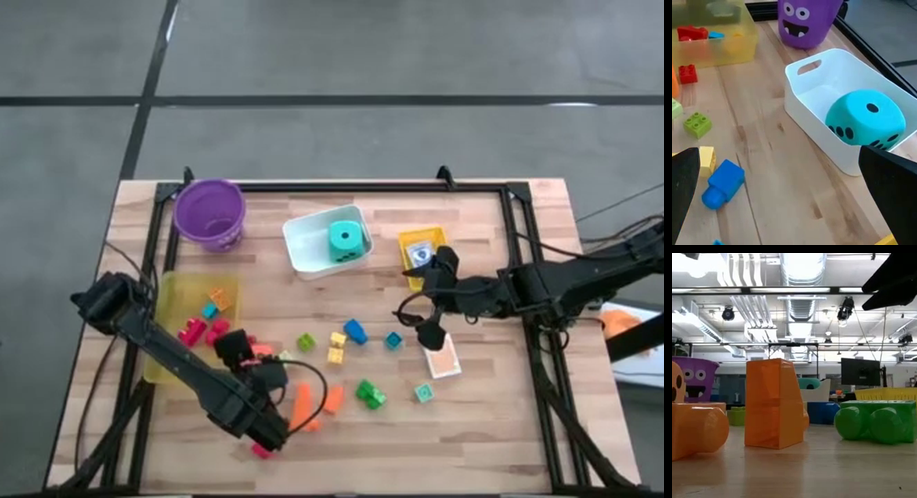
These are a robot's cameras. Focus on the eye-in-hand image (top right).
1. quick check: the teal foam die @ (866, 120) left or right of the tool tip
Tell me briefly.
For the teal foam die @ (866, 120), it's right.
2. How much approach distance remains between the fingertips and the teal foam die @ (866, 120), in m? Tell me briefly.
0.173 meters more.
